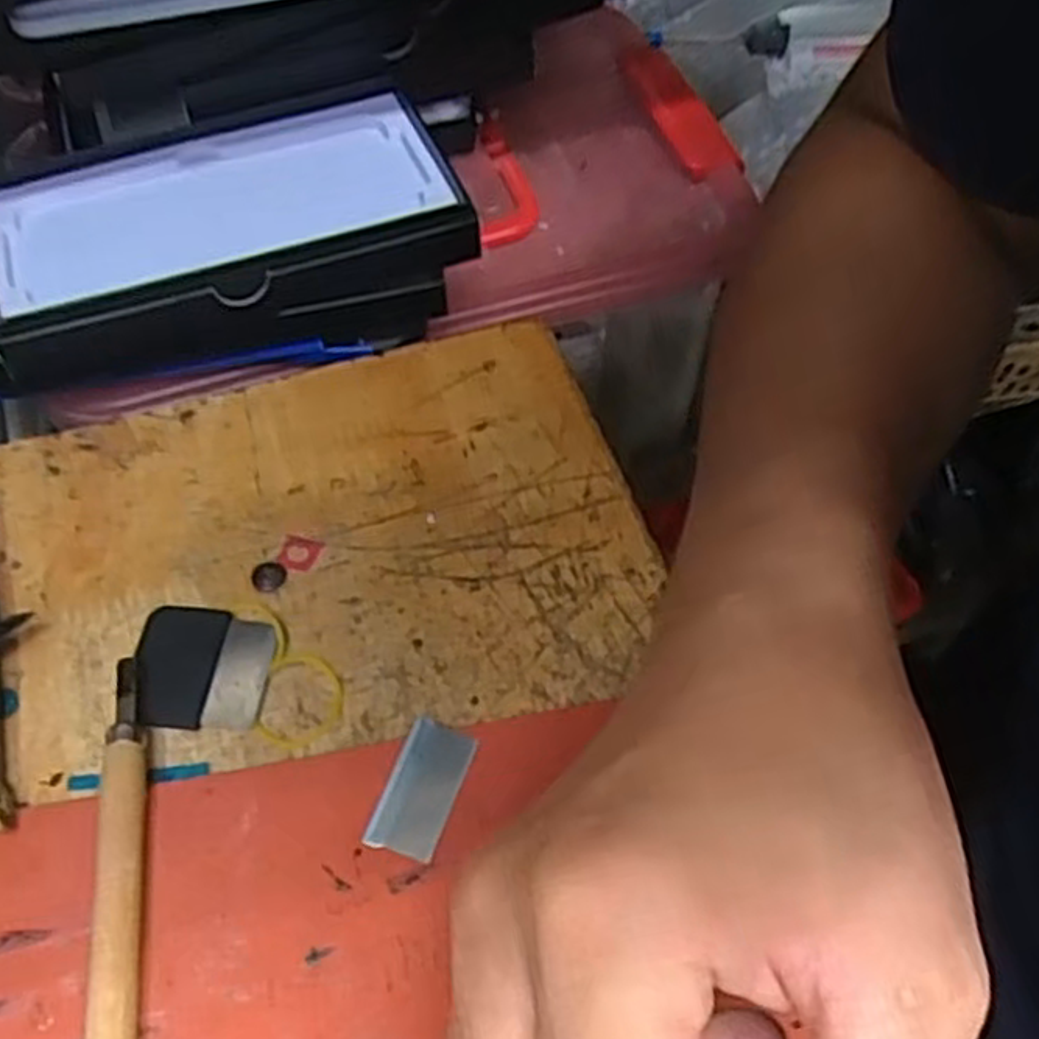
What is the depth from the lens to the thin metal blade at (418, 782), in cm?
27.3
